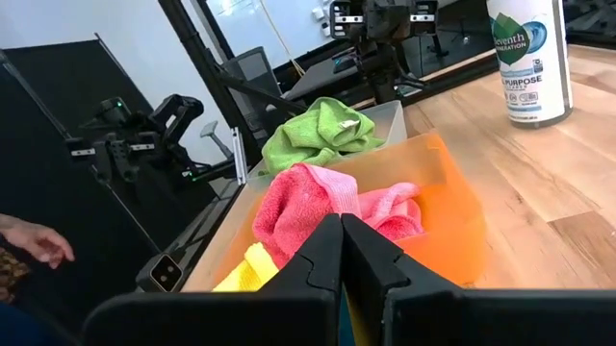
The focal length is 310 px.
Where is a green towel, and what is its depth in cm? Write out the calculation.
Location: (332, 130)
Opposite edges: (262, 152), (366, 116)
Apparent span = sqrt((366 - 262)^2 + (152 - 116)^2) = 110 px
True span ≈ 17.4 cm
Depth = focal length * true span / apparent span = 310 * 17.4 / 110 = 49.0 cm
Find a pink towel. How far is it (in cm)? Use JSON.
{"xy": [388, 207], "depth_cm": 33.8}
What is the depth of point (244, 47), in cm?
353.1
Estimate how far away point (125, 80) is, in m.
2.713
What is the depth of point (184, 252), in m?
0.514
